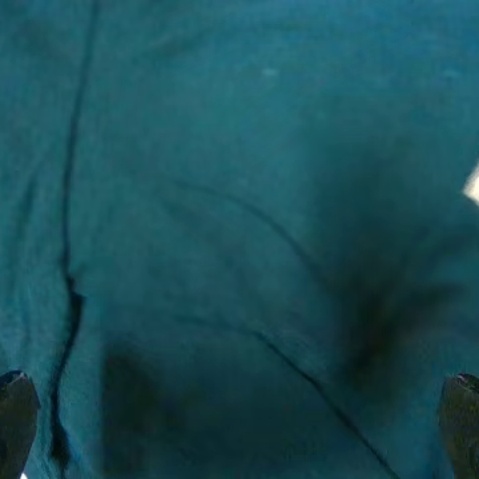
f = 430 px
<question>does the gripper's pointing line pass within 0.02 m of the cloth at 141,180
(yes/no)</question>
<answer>no</answer>
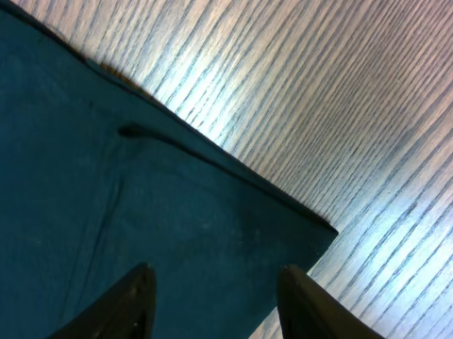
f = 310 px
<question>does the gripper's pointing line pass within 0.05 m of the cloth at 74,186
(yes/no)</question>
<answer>no</answer>
